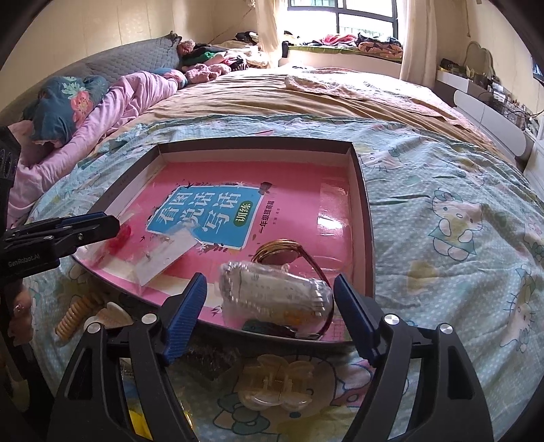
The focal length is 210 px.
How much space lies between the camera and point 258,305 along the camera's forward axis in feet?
0.347

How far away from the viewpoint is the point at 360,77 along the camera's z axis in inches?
36.69

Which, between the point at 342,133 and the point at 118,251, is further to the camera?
the point at 342,133

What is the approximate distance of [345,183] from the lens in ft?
0.764

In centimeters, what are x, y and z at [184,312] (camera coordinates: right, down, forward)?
(-3.8, 3.9, 8.1)

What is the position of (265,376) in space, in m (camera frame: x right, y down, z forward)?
(-0.003, 0.087, 0.095)

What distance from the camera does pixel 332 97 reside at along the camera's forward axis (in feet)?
1.753

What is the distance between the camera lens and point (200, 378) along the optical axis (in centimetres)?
9.6

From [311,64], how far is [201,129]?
251.4 centimetres

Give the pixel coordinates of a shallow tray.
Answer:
(361, 190)

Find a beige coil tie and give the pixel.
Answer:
(73, 314)

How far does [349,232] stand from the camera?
0.604 feet

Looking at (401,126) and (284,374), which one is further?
(401,126)

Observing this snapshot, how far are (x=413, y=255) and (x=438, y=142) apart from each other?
0.337 m

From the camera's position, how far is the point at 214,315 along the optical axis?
14.1 centimetres

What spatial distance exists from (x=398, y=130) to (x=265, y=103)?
358 mm

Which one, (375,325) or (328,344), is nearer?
(375,325)

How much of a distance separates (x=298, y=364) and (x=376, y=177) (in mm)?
228

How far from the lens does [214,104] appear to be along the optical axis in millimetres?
591
